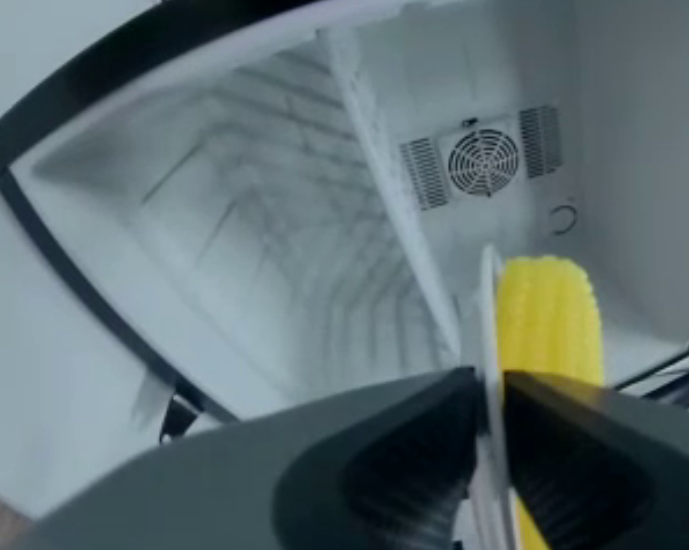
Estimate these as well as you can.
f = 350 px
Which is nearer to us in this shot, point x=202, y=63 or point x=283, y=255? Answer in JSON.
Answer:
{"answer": "point x=202, y=63"}
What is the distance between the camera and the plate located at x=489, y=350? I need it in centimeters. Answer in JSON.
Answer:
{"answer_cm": 10.7}
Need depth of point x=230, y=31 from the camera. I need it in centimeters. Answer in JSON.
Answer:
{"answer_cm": 11.5}
